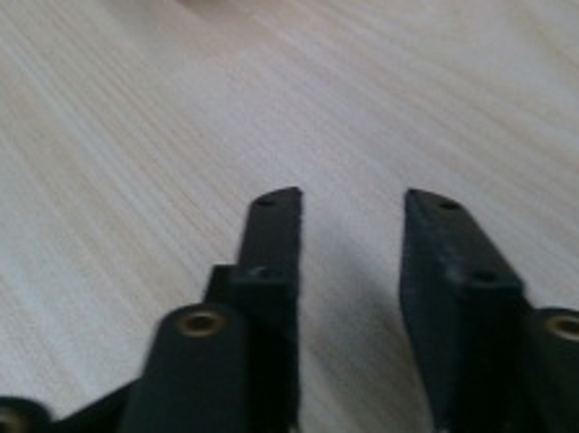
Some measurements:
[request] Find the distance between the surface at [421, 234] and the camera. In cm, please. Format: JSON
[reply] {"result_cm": 8.5}
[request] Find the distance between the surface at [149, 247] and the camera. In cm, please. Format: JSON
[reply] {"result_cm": 13.2}
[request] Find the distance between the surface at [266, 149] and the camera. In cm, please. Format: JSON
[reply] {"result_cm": 14.1}
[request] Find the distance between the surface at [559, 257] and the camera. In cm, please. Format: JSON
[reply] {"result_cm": 12.4}
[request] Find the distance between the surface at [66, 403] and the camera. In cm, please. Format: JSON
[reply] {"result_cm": 11.8}
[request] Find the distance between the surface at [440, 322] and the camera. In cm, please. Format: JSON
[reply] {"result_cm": 7.7}
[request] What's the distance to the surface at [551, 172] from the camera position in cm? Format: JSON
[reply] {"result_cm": 13.3}
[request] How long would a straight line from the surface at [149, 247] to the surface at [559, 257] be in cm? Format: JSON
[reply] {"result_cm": 9.2}
